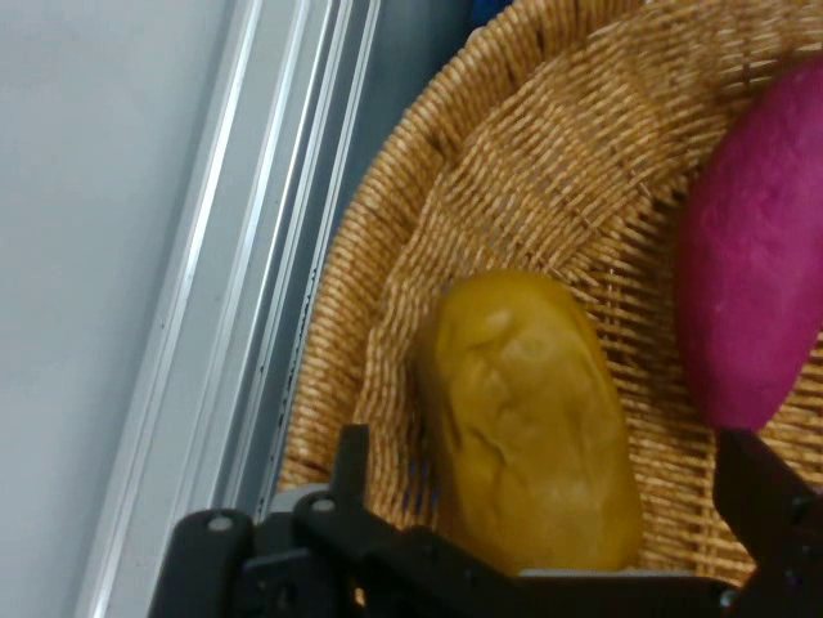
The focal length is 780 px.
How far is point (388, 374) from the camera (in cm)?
23.2
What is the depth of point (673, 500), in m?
0.234
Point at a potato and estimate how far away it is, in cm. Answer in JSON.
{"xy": [524, 415], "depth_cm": 20.0}
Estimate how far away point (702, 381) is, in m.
0.217
